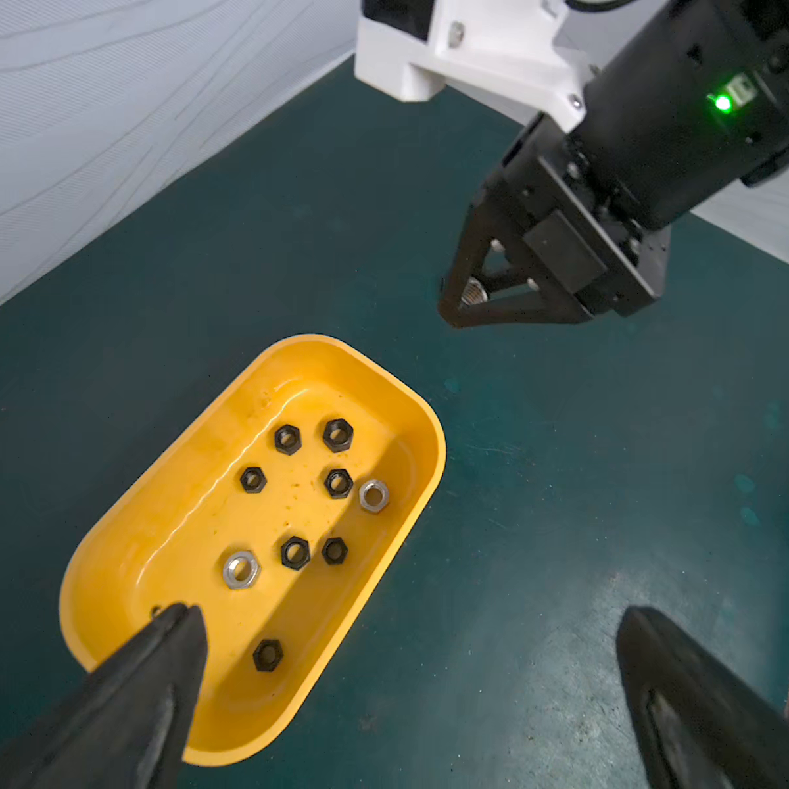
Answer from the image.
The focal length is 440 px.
| L/R of the silver nut at (373,494) w.r.t. gripper | left |
| the silver nut at (373,494) depth (from camera) | 14.2 inches |
